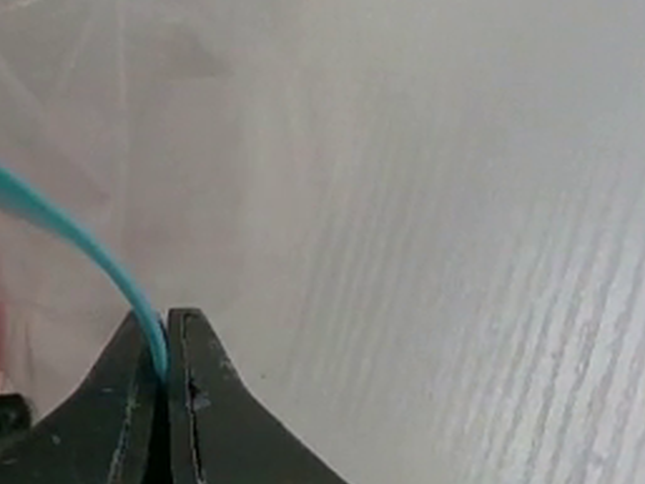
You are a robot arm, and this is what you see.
Find the real distance, not the image one, between the surface at <325, 48> and the surface at <330, 427>. I need it in centimeters. 9.1
Work out how far the surface at <84, 114> is from the camera's viewpoint. I need it in centimeters. 23.4
How far away does the surface at <631, 144> sit from the point where this was shot (centimeters)? 23.7
